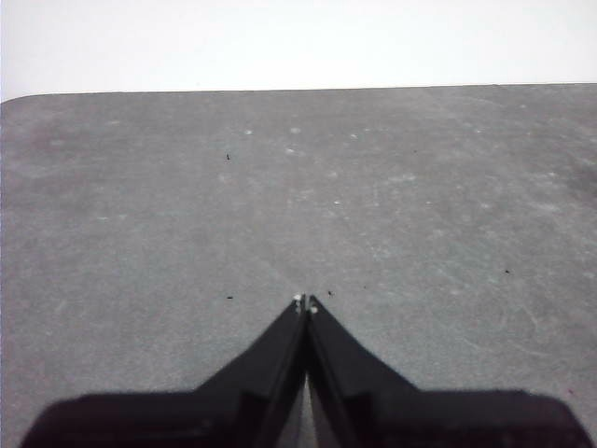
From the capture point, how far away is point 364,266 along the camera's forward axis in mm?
344

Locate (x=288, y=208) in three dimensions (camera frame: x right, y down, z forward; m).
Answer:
(-0.016, -0.016, 0.416)

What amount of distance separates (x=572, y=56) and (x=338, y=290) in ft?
2.552

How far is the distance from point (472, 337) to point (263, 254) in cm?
17.0

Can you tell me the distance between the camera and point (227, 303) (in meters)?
0.304

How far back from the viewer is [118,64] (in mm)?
689

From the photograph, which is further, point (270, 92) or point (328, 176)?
point (270, 92)

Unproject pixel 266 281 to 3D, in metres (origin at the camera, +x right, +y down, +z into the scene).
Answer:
(-0.030, 0.044, 0.325)

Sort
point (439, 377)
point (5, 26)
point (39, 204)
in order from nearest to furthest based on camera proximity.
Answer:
point (439, 377), point (39, 204), point (5, 26)

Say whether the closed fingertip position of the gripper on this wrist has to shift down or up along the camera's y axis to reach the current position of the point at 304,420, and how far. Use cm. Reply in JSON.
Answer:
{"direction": "down", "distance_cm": 7.9}

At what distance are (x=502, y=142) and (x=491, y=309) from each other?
346 millimetres

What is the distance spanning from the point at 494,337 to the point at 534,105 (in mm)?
573

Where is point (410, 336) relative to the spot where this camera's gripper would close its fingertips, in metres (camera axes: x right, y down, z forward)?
(0.071, 0.048, 0.151)

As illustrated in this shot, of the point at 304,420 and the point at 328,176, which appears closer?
the point at 304,420

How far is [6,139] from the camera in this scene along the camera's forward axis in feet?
1.776

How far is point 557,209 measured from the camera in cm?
42.9

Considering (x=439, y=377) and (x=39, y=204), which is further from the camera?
(x=39, y=204)

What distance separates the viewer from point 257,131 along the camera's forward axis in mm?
589

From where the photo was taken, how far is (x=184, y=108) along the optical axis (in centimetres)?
65.8

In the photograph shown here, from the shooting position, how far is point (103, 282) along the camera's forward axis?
32.0 centimetres

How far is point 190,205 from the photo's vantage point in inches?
16.35

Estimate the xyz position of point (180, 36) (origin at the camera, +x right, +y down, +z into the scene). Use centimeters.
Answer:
(-20.0, -30.1, 68.1)

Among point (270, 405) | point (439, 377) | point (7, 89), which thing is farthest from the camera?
point (7, 89)

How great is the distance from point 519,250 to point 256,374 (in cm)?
34.4

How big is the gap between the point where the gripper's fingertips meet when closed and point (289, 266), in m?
0.209

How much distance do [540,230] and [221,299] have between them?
0.296m

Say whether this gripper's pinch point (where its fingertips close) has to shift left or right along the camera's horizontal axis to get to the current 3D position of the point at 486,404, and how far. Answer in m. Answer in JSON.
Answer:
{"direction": "right", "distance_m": 0.024}
